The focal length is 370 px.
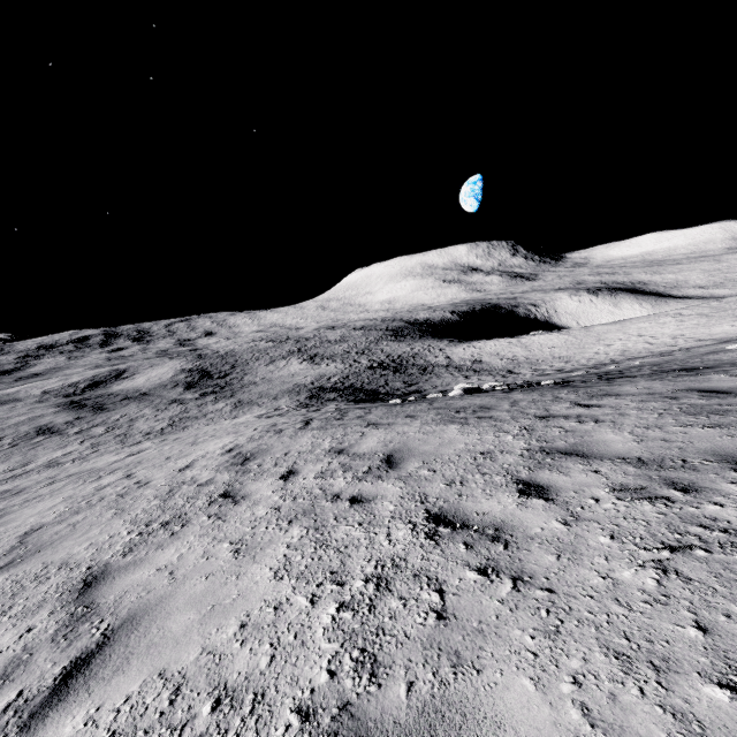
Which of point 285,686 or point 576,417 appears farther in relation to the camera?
point 576,417

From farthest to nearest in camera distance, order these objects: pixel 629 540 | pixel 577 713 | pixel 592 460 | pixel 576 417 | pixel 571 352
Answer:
pixel 571 352 → pixel 576 417 → pixel 592 460 → pixel 629 540 → pixel 577 713

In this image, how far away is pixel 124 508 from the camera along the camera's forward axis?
6.87 meters

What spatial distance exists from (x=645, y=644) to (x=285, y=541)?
10.3 ft

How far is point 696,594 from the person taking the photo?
2.12 m

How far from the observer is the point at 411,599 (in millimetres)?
2580

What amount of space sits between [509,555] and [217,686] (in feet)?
7.05

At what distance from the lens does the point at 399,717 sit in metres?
1.78

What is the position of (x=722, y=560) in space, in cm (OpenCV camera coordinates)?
(225, 122, 234)

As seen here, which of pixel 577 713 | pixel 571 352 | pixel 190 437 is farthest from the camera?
pixel 571 352

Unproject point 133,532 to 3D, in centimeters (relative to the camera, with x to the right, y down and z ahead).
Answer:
(-350, 244, 548)

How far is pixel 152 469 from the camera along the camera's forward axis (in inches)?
415

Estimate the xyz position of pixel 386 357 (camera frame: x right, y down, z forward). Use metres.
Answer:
(2.82, -1.73, 58.31)

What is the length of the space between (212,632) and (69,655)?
4.10ft

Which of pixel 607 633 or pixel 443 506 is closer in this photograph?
pixel 607 633

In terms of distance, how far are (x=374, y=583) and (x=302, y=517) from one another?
1.84 metres

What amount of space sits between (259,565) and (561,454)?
3.78 m

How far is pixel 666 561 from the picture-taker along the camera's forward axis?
243 centimetres

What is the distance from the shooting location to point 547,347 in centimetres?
4606

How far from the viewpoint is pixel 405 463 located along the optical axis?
18.3 feet

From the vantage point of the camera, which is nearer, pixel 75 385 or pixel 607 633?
pixel 607 633

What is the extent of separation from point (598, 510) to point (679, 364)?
11736 millimetres

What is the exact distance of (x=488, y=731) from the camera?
1623mm
